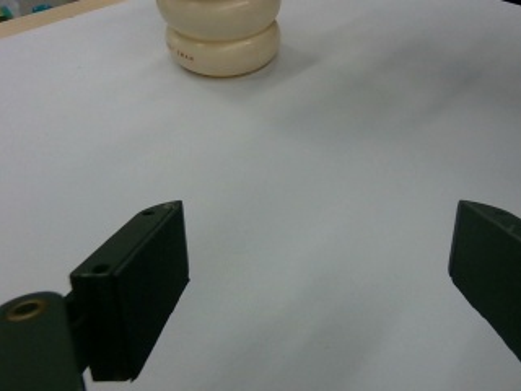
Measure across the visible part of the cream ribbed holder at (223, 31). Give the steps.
Physical size ≈ 9.7 cm
Edges: (166, 38), (279, 38)
Size in pixels = 279 - 166 = 113 px
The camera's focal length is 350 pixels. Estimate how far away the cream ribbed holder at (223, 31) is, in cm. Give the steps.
Depth = focal length * physical size / size in pixels = 350 * 9.7 / 113 = 30.0 cm
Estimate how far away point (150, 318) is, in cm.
7.9
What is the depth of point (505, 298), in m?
0.079
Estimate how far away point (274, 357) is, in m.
0.164
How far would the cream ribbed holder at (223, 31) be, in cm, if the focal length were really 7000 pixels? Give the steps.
Depth = focal length * physical size / size in pixels = 7000 * 9.7 / 113 = 600.9 cm
